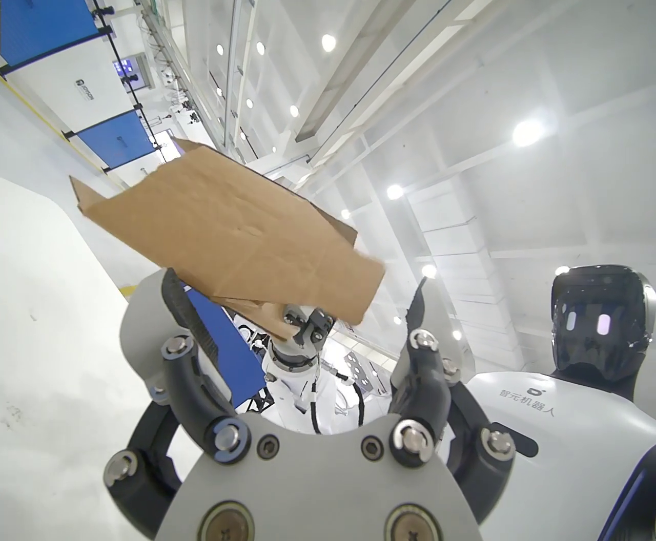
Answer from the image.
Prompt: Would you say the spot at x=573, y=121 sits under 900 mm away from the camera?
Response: no

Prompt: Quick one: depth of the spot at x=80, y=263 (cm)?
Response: 43.7 cm

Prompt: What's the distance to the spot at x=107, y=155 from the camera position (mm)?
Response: 3731 mm

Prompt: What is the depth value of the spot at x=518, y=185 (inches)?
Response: 109.4 in

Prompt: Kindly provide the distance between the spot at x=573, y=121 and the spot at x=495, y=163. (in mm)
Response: 829 mm

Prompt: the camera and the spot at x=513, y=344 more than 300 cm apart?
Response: yes

